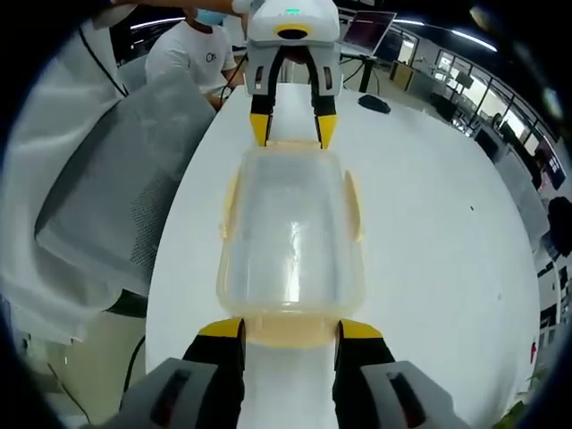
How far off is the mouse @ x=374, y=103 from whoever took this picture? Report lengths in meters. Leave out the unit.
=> 0.421
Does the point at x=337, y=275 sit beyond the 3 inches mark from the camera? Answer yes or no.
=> yes
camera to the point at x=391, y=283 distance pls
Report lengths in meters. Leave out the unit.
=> 0.201
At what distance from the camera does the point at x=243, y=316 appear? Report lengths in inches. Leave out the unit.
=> 4.2
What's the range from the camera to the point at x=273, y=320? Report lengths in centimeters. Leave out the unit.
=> 10.7
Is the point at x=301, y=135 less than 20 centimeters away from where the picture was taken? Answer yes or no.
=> no
